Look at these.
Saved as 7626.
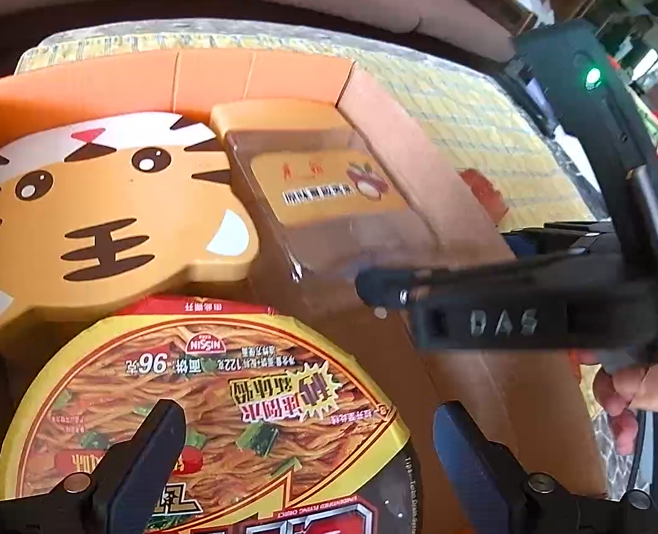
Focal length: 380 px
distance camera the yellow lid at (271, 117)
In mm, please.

200 mm.

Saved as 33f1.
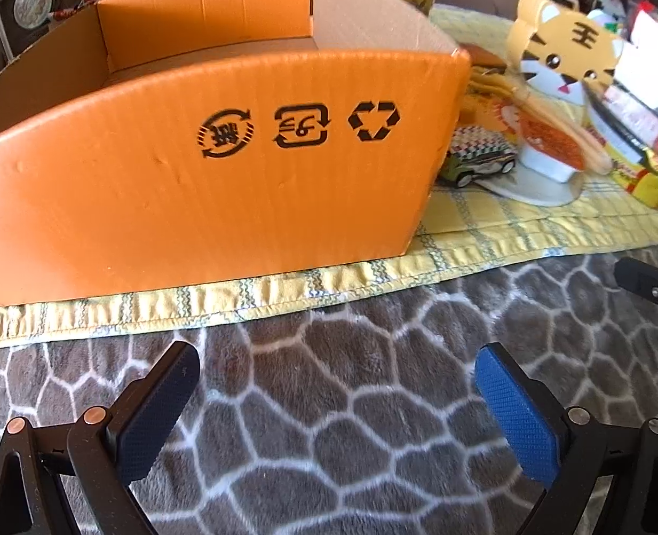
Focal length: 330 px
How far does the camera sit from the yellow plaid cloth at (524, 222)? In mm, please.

It's roughly 151 mm from the lens.

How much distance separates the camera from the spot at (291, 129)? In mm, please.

Roughly 76 mm.

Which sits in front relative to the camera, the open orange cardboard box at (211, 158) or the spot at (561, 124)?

Looks like the open orange cardboard box at (211, 158).

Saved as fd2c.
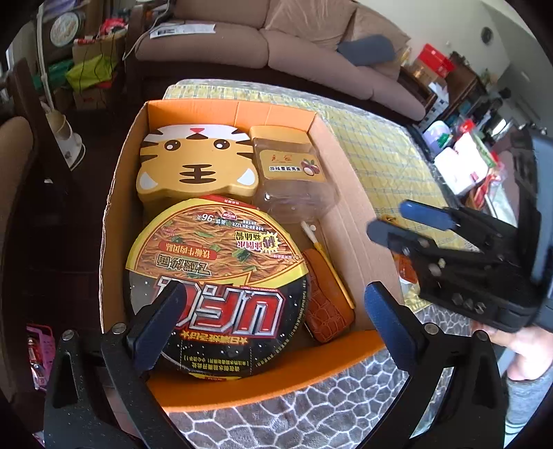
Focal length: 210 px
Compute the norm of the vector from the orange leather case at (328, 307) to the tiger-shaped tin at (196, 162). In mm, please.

Somewhere around 208 mm.

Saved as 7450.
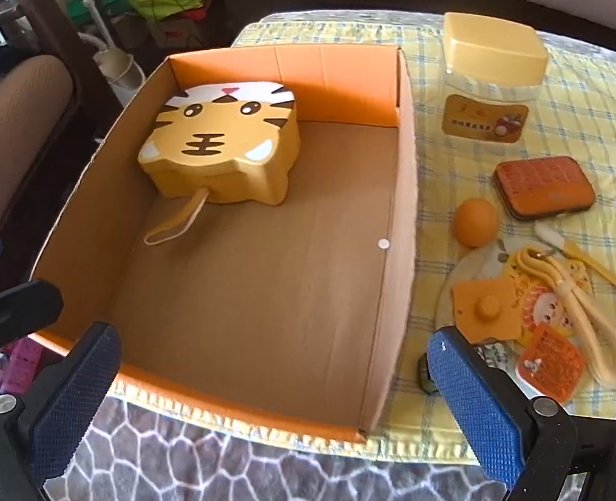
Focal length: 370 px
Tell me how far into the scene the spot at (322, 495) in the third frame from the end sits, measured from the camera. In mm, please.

Its depth is about 89 mm.

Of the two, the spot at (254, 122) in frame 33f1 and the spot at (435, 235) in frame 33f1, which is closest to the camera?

Closer: the spot at (254, 122) in frame 33f1

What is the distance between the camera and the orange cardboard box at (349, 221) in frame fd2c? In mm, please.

It's 240 mm away.

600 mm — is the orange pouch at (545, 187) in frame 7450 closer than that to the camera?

yes

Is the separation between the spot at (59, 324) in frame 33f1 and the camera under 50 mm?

no

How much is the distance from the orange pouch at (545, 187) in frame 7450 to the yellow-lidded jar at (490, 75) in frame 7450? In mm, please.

approx 110 mm

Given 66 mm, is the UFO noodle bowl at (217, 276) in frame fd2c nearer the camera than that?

no

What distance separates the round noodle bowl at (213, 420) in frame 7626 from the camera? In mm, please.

The camera is 118 mm from the round noodle bowl at (213, 420) in frame 7626.

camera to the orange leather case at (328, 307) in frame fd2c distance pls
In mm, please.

I'd estimate 213 mm.

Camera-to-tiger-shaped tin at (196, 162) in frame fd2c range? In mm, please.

That's 207 mm.

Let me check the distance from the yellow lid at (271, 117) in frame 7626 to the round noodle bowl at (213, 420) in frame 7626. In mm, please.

My estimate is 160 mm.

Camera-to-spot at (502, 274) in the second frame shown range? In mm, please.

Somewhere near 136 mm.

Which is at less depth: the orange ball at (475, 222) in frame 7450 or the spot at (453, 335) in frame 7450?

That would be the spot at (453, 335) in frame 7450.

